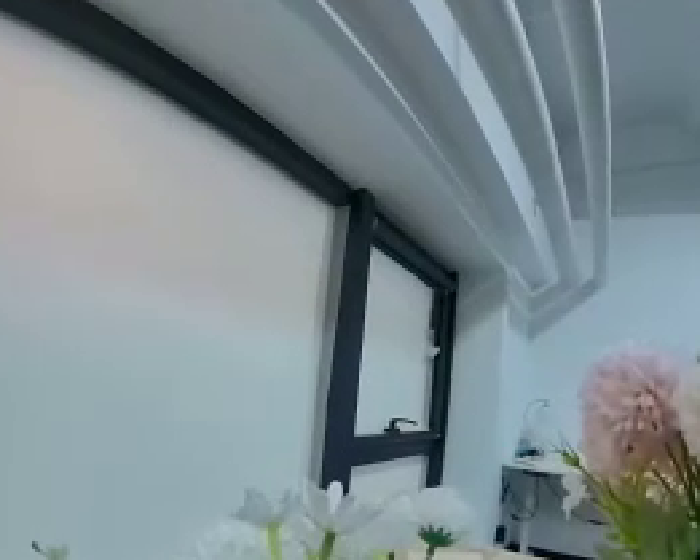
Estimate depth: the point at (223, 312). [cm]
The depth is 99.8 cm.
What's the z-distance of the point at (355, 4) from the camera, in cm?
I'd estimate 96.2 cm.
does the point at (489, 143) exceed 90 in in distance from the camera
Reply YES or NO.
NO.
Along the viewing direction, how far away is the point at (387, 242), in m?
1.582 m, roughly.
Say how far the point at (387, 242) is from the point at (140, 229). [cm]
Looks like 95.2 cm.
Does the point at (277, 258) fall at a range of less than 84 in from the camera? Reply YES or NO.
YES.
